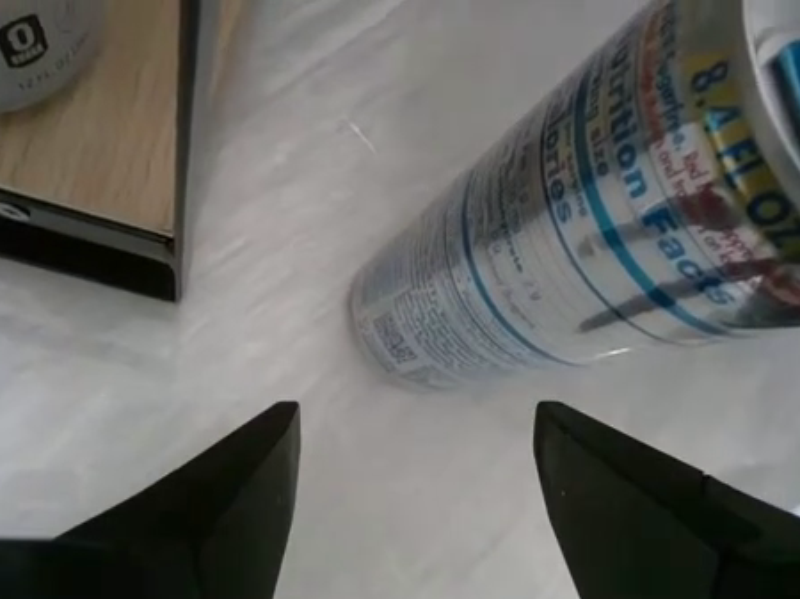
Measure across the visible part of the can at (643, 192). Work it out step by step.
Actual span ~ 4.9 cm
Endpoints: (617, 34), (669, 346)
Span in pixels = sqrt((669 - 617)**2 + (346 - 34)**2) = 316 px
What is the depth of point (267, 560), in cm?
8.2
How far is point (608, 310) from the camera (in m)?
0.09
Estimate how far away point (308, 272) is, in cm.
18.2
